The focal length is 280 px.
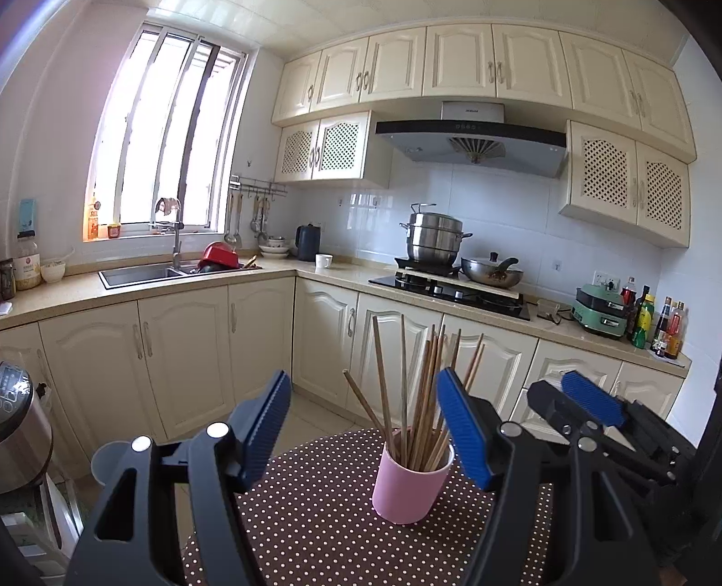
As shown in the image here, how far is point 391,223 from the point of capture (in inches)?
70.46

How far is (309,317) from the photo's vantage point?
4.829ft

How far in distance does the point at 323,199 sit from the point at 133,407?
1824 mm

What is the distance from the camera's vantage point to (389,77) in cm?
118.9

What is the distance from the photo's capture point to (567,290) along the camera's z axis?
1.255 metres

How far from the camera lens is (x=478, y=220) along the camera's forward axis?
4.881ft

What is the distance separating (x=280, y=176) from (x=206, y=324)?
1242mm

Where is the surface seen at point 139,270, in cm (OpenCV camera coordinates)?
(-106.1, -11.9, 103.9)

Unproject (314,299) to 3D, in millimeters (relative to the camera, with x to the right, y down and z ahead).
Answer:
(-236, 31, 1433)

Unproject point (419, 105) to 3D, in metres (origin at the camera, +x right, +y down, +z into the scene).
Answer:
(0.304, -0.996, 1.220)

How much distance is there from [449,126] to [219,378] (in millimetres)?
1540

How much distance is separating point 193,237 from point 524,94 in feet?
6.255

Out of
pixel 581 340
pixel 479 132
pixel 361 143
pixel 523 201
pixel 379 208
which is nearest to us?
pixel 581 340

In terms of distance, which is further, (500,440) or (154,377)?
(154,377)

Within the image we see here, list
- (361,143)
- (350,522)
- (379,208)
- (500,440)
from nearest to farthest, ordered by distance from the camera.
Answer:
(500,440), (350,522), (361,143), (379,208)

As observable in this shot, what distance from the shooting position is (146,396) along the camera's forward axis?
815 mm

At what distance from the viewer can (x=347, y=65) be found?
130.0cm

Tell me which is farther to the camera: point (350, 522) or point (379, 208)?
point (379, 208)

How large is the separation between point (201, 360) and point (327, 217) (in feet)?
4.537

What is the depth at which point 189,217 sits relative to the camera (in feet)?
4.831

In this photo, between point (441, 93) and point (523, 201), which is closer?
point (441, 93)

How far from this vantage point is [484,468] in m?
0.064

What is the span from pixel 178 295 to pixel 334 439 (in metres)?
0.854
